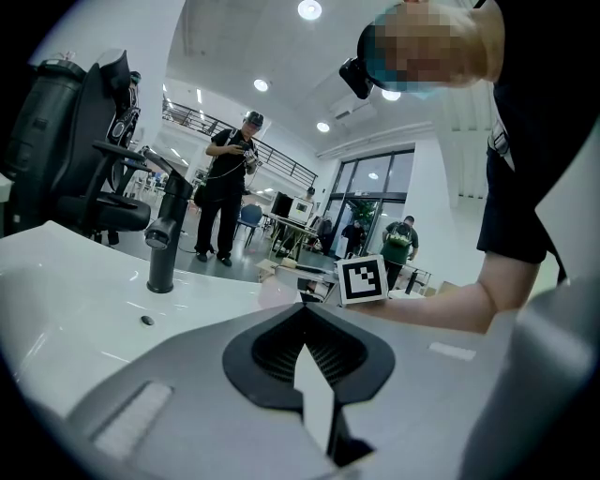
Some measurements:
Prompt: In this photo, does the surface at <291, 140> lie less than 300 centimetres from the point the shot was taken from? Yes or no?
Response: no

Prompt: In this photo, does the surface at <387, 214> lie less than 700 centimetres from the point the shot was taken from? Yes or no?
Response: yes

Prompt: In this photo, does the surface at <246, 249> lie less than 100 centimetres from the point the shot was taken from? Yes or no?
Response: no

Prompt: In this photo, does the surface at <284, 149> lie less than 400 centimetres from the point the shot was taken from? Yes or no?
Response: no

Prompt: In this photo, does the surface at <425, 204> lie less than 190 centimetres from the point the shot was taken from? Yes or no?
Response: no

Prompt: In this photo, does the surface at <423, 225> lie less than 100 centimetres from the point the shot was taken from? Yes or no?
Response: no

